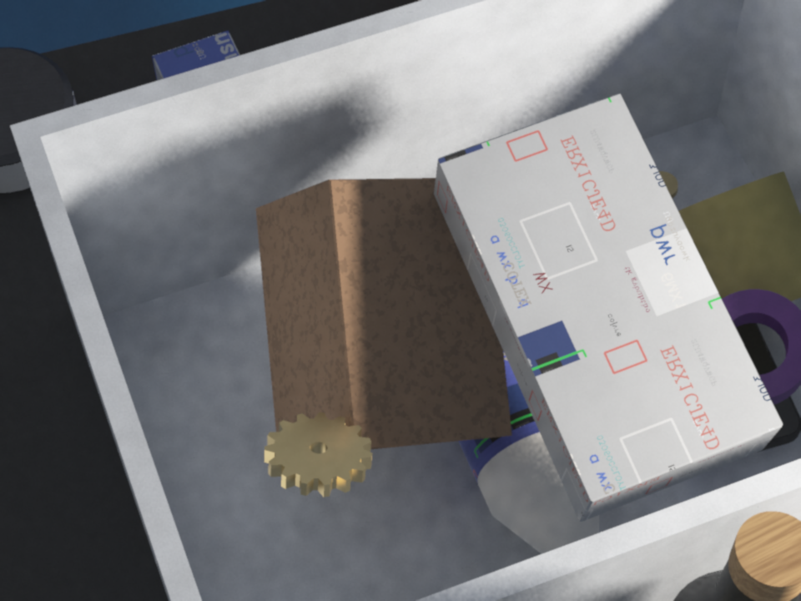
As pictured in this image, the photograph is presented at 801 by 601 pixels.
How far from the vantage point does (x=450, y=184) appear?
0.798 metres

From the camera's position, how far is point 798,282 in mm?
901

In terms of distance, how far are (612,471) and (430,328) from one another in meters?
0.122

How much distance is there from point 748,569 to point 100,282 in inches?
16.76

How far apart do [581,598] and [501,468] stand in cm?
13.0

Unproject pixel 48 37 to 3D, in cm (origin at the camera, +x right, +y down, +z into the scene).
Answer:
(-38.7, -28.9, 195.8)

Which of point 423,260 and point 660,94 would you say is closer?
point 423,260

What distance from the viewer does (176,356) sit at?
960mm

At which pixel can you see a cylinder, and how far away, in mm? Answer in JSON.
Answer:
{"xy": [749, 237], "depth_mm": 900}

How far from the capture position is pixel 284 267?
2.822 feet

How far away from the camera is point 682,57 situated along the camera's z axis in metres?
0.976

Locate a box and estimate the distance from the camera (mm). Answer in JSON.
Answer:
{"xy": [603, 306], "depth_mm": 780}

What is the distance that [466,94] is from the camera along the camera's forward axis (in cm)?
92.9

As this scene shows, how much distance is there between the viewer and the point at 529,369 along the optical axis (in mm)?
775

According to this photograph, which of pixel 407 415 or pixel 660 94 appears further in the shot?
pixel 660 94

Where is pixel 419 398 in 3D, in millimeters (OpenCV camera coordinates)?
(9, 45, 823)

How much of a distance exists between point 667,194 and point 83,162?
279 millimetres

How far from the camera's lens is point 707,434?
2.500ft

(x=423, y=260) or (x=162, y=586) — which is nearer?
(x=423, y=260)
